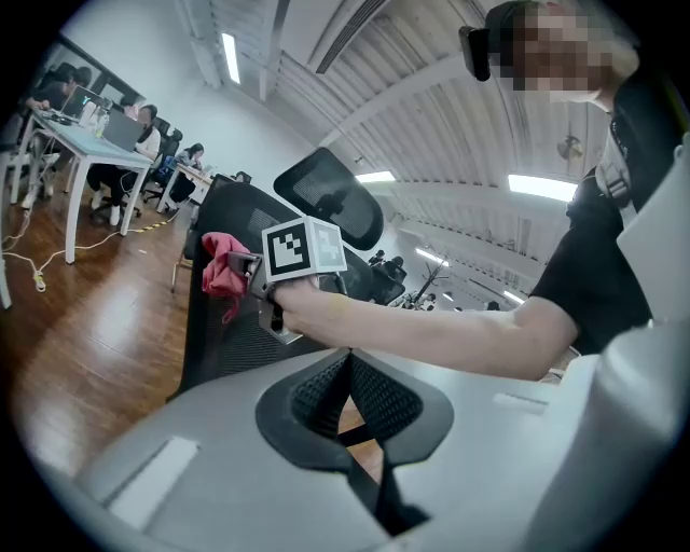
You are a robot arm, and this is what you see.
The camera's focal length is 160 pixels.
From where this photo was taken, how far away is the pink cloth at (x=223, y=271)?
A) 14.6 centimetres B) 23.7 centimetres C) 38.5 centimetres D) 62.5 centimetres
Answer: B
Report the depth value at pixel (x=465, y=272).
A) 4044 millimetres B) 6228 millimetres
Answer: A
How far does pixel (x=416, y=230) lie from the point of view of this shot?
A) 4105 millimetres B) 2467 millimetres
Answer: A
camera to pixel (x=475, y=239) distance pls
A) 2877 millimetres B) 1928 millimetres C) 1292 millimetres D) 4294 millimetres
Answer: A
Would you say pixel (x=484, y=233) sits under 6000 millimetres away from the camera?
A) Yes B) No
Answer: A
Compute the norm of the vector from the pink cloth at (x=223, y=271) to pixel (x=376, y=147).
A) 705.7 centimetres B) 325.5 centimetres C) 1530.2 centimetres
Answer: B
